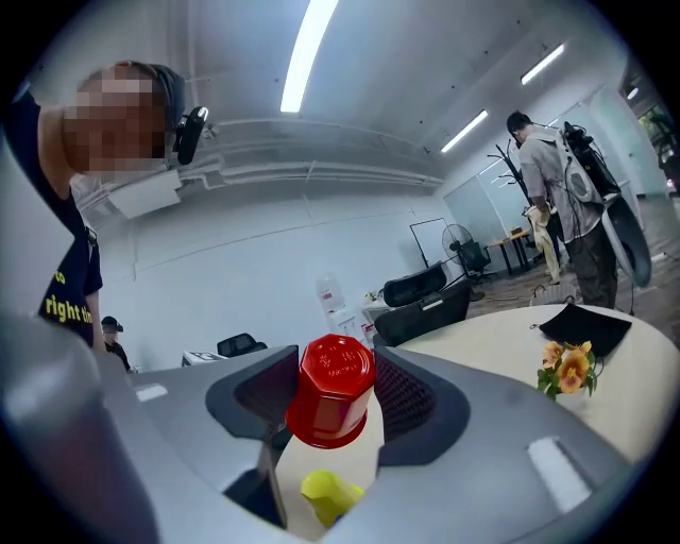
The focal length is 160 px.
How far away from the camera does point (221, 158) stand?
1.45 meters

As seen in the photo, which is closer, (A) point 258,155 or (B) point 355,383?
(B) point 355,383

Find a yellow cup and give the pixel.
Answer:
(329, 495)

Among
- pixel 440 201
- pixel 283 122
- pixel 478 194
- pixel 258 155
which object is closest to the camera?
pixel 283 122

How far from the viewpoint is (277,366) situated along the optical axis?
82 mm

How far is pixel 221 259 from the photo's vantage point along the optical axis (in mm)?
1732

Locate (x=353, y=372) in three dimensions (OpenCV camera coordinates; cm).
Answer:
(1.0, 7.5, 10.3)

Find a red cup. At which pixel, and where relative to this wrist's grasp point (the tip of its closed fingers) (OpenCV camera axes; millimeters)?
(332, 393), offset (2, 32, -14)

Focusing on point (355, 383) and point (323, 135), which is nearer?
point (355, 383)

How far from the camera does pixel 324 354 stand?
10.9 centimetres

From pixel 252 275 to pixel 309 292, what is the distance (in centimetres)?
75.3

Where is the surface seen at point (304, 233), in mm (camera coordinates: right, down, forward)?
(-497, -510, 2262)

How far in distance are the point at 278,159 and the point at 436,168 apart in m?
4.14

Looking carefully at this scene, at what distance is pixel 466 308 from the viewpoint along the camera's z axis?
685 mm

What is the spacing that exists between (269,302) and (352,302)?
1099 mm

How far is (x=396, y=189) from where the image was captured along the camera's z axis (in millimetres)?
3483

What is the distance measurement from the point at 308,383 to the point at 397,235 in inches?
125.57

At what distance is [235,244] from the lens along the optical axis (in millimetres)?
1851

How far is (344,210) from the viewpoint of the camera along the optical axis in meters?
2.67
